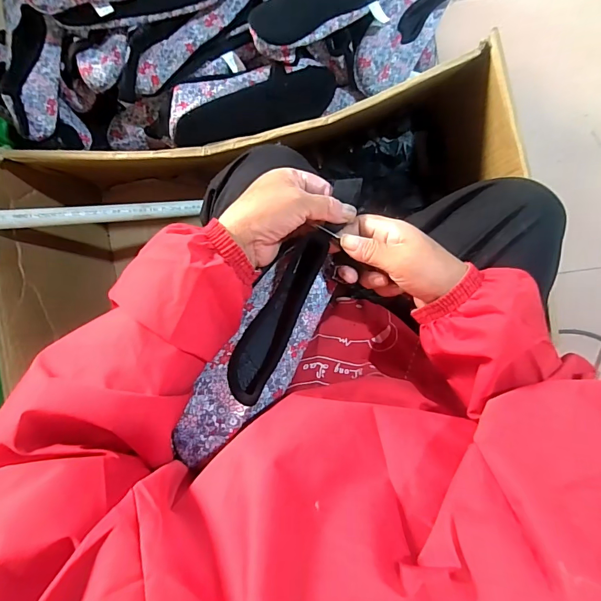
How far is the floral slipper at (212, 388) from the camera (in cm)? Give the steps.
Edge pixels: (321, 268), (196, 468)
Physical size across the line of sight ≈ 21.9 cm
Size in pixels = √((321 - 196)² + (468 - 268)²) = 236 px
Focal length ≈ 400 px
Depth = focal length · physical size / size in pixels = 400 · 21.9 / 236 = 37.1 cm
